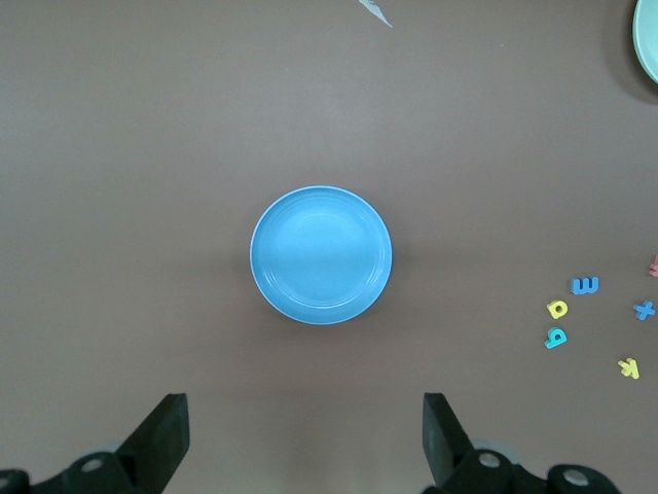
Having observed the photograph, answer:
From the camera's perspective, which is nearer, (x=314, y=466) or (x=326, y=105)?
(x=326, y=105)

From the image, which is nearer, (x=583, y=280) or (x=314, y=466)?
(x=583, y=280)

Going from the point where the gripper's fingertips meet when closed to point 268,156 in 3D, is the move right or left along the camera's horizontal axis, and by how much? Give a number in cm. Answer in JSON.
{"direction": "left", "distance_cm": 7.7}

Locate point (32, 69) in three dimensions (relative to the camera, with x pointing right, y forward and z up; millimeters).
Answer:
(-401, 529, 243)

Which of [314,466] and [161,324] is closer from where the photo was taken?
[161,324]

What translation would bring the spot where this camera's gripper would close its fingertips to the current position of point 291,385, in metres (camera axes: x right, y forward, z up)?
(-0.053, 0.451, -0.145)

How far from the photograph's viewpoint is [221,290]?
587mm

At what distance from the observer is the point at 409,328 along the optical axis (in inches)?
23.55

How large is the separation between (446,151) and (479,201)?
0.084m

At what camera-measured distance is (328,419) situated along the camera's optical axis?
62.6 cm

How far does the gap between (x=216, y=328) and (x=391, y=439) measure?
328 millimetres

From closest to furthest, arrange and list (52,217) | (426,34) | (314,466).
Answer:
(426,34), (52,217), (314,466)

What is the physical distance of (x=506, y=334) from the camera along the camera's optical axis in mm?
600

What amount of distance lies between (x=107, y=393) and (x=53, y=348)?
0.106 metres

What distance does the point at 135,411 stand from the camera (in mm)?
623

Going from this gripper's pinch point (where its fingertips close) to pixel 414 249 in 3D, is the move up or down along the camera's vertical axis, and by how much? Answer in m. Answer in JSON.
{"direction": "up", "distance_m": 0.065}

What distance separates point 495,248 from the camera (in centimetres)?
57.5

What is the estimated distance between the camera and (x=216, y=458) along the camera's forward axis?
0.639 meters

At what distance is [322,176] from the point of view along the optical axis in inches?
21.91

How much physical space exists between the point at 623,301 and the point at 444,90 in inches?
16.19

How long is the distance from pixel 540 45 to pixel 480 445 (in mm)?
596

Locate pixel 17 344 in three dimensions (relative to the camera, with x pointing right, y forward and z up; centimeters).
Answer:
(-47.9, 60.2, -14.1)

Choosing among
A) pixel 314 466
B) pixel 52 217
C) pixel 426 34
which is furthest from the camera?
pixel 314 466

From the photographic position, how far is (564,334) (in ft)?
1.958

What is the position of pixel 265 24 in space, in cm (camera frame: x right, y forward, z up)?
(-8.7, 52.0, 29.9)

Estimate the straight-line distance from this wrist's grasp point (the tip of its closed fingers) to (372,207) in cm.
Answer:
39.8

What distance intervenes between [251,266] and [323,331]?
0.148 meters
